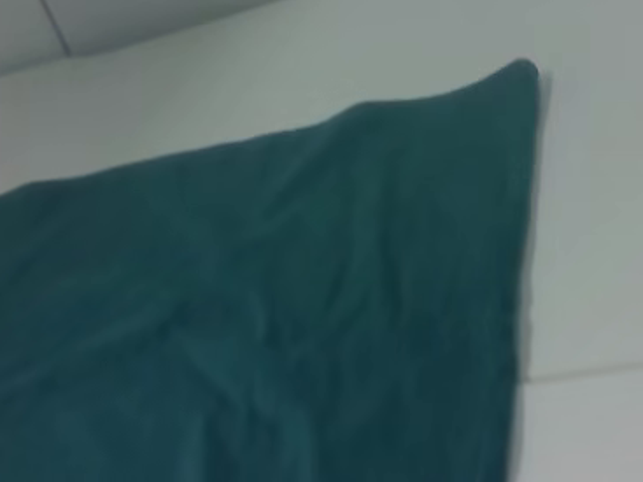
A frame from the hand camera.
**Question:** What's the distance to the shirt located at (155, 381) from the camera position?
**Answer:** ~19 inches

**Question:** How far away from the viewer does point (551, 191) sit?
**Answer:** ~19 inches

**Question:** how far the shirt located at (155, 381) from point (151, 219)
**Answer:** ~7 inches

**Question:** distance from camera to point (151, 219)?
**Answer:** ~25 inches

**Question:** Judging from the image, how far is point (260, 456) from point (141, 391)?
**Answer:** ~4 inches

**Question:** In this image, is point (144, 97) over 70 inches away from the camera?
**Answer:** no

